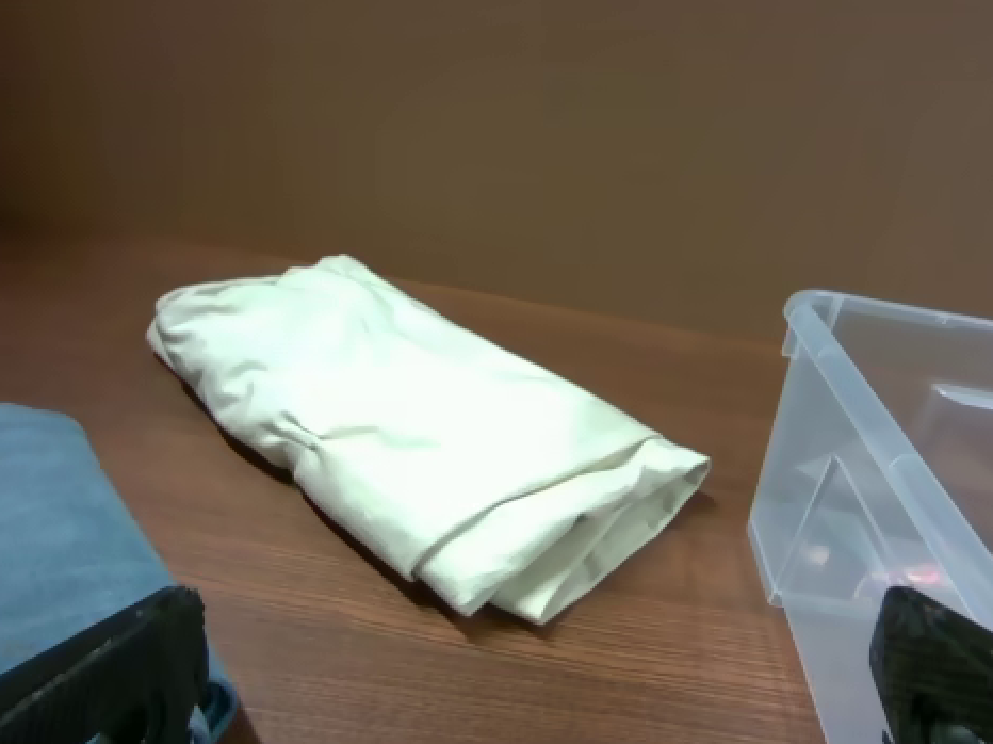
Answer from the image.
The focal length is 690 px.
### How far apart are the fingertips and the cream garment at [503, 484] in cm?
23.6 centimetres.

